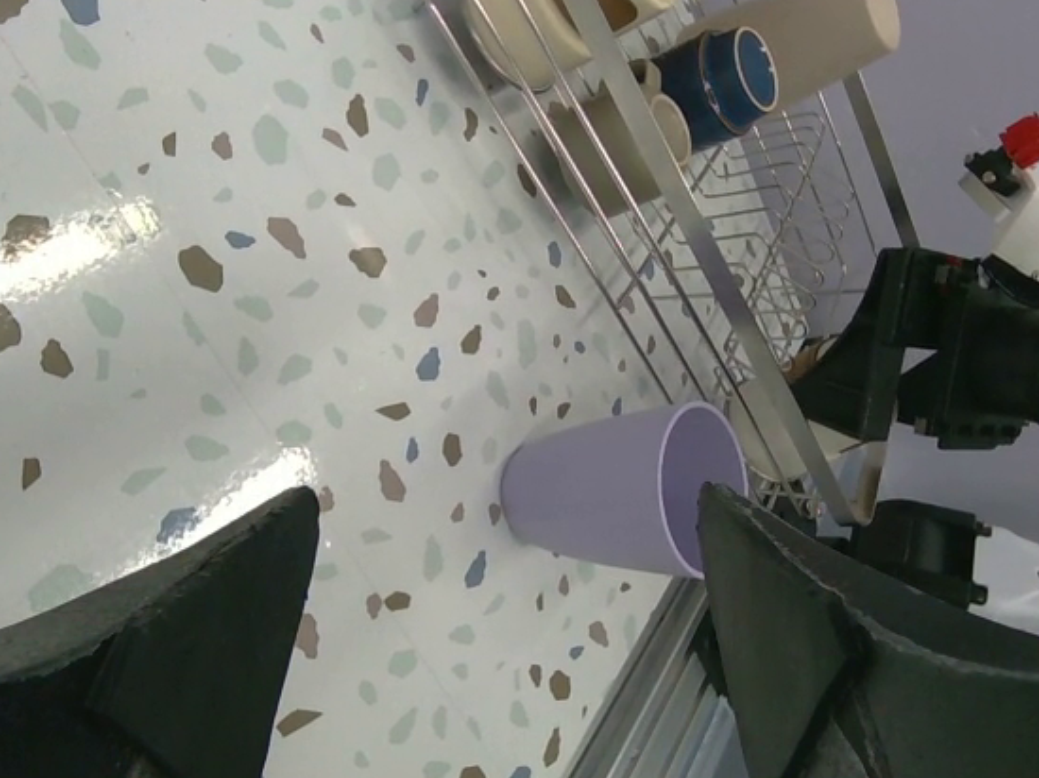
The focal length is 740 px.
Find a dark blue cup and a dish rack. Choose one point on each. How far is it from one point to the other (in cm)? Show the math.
Dark blue cup: at (720, 76), depth ≈ 41.4 cm
Dish rack: at (713, 274), depth ≈ 36.0 cm
Offset in the image plane ≈ 12.1 cm
Depth offset = 41.4 - 36.0 = 5.4 cm
Straight-line distance = sqrt(offset in the image plane^2 + depth offset^2) = sqrt(12.1^2 + 5.4^2) = 13.3 cm
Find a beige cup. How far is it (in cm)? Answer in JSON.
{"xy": [830, 23], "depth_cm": 45.3}
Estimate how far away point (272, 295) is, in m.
0.299
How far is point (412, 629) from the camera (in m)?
0.328
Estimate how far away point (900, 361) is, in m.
0.385
